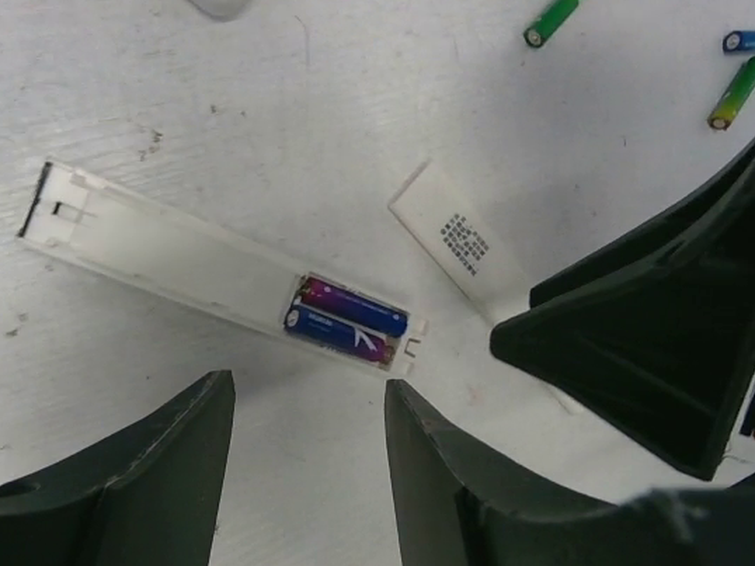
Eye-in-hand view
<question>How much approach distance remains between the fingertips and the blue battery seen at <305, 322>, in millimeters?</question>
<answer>44 mm.</answer>
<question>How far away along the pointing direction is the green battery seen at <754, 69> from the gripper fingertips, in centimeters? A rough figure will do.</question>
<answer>21 cm.</answer>
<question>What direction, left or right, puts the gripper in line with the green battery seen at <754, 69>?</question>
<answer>Right.</answer>
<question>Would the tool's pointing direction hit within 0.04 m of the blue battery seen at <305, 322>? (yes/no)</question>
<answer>Yes.</answer>
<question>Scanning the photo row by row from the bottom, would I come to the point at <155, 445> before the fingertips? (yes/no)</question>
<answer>Yes.</answer>
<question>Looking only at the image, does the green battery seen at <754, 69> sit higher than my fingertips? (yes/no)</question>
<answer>Yes.</answer>
